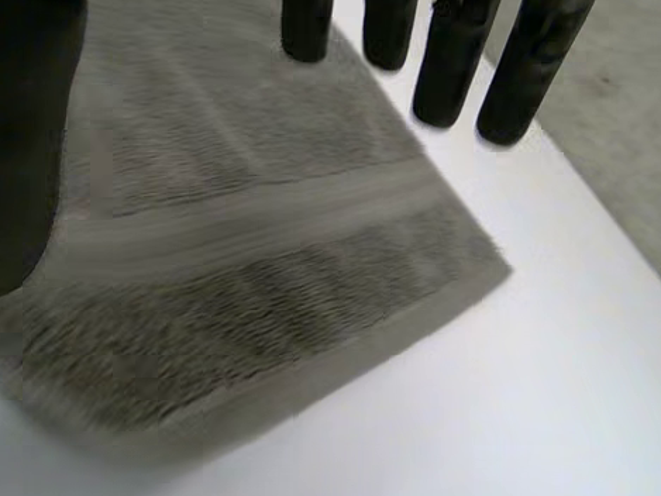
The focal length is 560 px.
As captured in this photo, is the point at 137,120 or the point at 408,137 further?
the point at 408,137

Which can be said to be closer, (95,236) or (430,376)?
(95,236)

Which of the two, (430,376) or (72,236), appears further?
(430,376)

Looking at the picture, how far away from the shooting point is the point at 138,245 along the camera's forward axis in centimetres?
22.4

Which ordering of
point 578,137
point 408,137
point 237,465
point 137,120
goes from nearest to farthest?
point 237,465, point 137,120, point 408,137, point 578,137

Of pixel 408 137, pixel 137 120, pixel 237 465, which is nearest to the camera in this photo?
pixel 237 465

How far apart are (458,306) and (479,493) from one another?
108 millimetres

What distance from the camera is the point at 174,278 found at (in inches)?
8.91

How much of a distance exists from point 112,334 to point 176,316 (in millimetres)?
28

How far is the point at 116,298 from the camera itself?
0.676 feet

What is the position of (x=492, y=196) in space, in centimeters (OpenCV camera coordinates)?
(12.8, -4.1, 45.1)

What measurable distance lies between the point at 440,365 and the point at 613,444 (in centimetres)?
15.0

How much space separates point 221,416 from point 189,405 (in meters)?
0.014

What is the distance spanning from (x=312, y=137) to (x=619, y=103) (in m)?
0.394

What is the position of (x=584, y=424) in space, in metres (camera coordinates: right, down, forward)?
(0.156, 0.109, 0.354)

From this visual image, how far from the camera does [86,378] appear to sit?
18.4 cm

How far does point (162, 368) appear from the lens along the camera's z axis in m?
0.203

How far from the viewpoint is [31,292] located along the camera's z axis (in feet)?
0.613

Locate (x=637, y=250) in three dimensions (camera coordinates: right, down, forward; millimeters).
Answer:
(319, 2, 601)

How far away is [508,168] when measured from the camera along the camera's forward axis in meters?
0.503

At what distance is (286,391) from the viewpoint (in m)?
0.231

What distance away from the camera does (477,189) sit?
441mm

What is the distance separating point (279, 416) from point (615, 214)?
0.511 m
